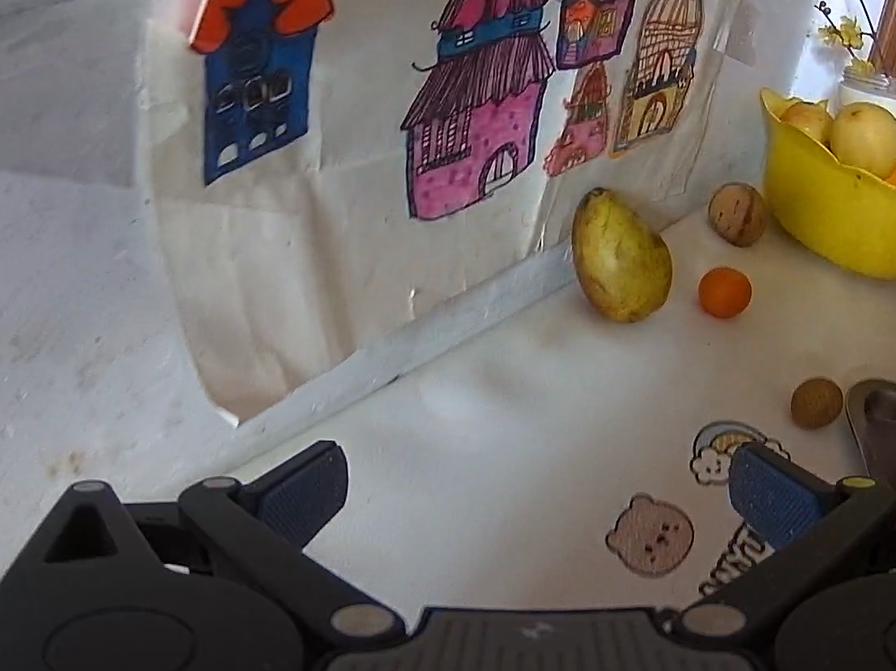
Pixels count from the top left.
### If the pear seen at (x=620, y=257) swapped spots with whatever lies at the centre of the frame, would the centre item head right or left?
Right.

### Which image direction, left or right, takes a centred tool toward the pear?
Right.

